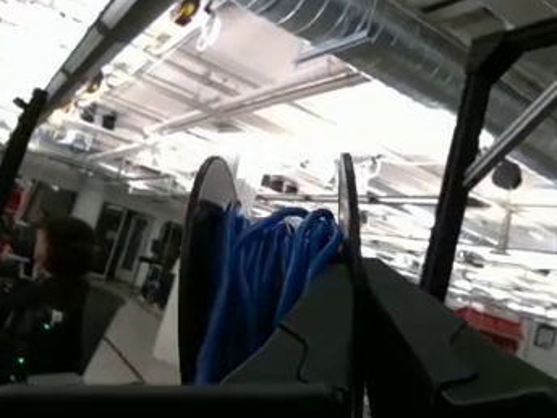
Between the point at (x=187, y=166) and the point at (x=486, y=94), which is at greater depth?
The point at (x=187, y=166)
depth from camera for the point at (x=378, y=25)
277 cm
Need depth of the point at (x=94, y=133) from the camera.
569 cm
